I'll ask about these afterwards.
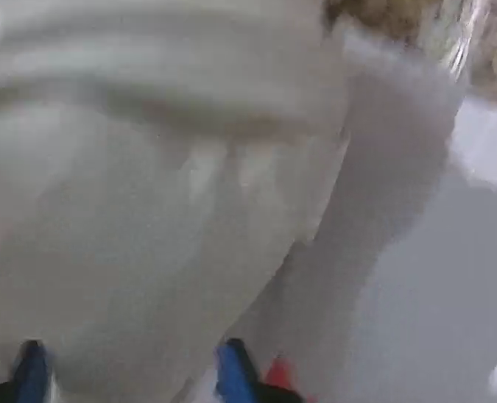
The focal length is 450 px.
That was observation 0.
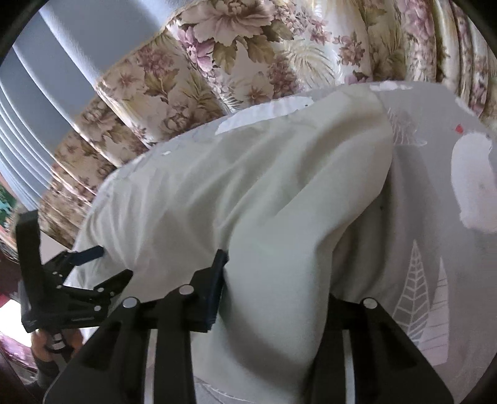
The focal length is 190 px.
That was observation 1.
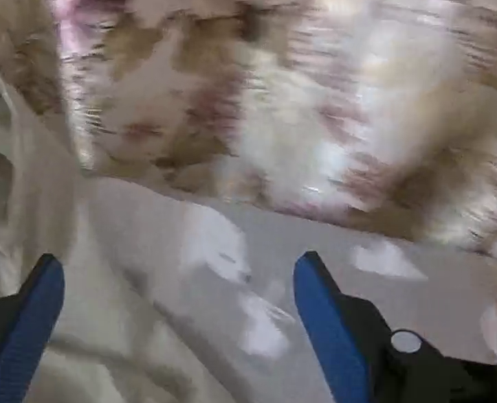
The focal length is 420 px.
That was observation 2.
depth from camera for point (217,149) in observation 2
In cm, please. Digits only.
49.3
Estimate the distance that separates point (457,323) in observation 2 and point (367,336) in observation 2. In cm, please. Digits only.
34.6
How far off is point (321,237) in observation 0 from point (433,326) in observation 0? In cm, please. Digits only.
8.1
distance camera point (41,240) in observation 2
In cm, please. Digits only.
24.8
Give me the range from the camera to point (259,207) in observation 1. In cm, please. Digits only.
12.7
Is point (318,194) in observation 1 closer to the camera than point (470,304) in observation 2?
yes
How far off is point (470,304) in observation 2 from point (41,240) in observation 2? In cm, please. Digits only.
39.1
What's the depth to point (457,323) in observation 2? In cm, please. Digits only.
36.6
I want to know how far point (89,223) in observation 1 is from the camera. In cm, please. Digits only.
27.0
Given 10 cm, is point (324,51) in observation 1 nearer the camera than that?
no
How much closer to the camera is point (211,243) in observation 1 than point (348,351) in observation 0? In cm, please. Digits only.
7.0
